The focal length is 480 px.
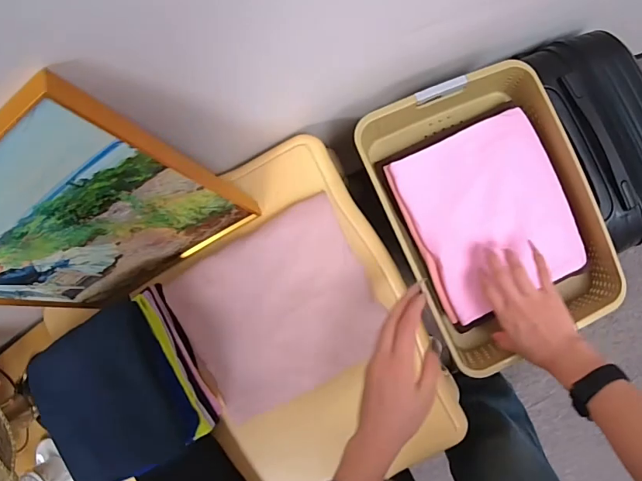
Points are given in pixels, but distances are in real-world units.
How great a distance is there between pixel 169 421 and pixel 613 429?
0.50 meters

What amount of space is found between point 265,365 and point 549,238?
421 mm

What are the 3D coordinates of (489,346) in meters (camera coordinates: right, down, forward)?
(0.231, 0.147, 0.621)

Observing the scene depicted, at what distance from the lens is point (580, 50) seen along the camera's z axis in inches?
24.34

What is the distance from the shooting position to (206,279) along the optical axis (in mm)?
658

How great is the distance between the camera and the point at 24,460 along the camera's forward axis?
2.793ft

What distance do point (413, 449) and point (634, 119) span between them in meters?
0.59

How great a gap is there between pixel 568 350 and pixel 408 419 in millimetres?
187

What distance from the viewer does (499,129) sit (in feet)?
1.92

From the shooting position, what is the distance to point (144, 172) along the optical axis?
421 mm

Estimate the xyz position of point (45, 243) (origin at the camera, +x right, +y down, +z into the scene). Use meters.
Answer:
(-0.295, -0.004, 0.444)

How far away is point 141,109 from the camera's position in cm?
43.3

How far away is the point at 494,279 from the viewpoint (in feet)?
1.71

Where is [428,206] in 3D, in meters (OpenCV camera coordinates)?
(0.136, -0.044, 0.595)

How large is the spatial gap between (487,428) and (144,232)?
684mm

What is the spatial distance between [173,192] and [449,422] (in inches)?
18.34

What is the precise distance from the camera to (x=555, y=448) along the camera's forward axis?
113.9 cm

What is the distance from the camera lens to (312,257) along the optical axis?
2.026 feet
